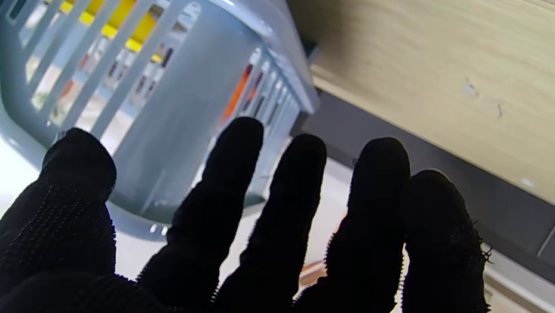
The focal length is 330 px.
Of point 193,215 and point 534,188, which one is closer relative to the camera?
point 193,215

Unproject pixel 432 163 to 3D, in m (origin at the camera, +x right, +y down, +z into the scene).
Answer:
(0.230, 0.010, 0.532)

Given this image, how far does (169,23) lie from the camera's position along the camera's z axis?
175 millimetres

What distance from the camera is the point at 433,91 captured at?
32.6 centimetres

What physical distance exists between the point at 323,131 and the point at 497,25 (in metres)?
0.410

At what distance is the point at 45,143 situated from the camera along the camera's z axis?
16.8cm

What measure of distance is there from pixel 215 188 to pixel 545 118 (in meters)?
0.265

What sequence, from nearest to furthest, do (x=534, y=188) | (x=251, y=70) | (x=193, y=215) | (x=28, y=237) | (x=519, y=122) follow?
(x=28, y=237) → (x=193, y=215) → (x=251, y=70) → (x=519, y=122) → (x=534, y=188)

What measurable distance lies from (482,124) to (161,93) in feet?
1.018

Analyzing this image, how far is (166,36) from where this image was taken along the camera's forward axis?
0.175 metres

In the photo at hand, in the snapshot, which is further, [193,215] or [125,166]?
[125,166]

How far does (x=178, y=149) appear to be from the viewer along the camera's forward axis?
0.570ft

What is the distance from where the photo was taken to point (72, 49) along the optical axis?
18.0 centimetres

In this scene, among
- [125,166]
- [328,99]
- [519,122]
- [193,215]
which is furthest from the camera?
[328,99]

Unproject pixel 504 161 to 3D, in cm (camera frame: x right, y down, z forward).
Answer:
(26.1, 0.5, 42.1)

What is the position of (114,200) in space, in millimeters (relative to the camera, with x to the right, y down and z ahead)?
(-85, 23, 161)

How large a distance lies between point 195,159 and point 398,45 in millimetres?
190

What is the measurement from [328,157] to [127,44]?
0.459 meters

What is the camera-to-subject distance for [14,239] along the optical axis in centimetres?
5.9

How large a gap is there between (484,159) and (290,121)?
26.6 cm

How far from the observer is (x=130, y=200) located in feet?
0.534

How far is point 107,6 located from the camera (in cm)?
18.2

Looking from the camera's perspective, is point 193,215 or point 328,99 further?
point 328,99
